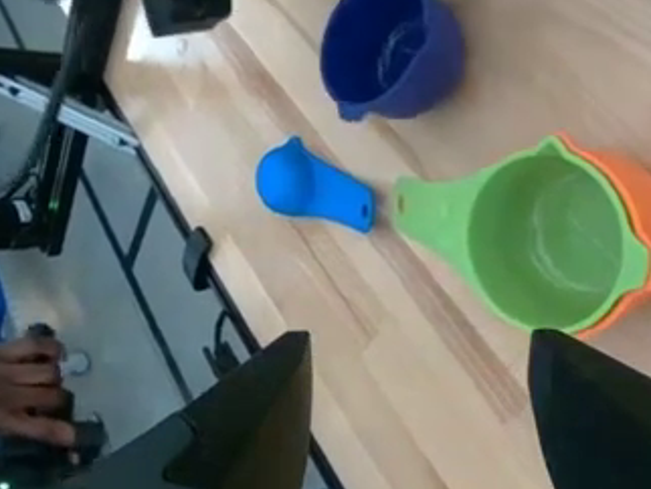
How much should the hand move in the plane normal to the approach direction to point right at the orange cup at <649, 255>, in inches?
right 3.9, down 1.3

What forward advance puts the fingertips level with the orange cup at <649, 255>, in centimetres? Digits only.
13.2

